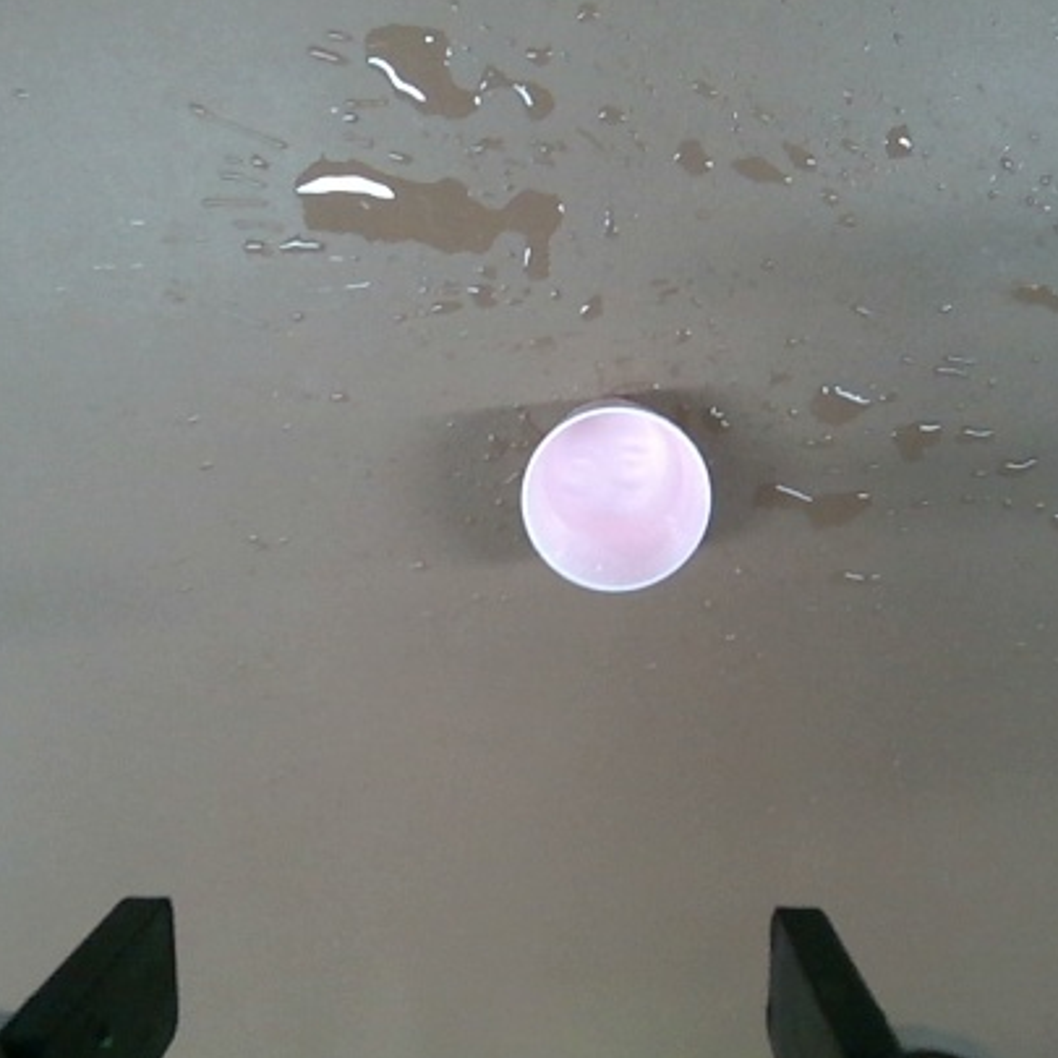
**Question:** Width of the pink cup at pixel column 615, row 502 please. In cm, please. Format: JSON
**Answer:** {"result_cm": 8.2}

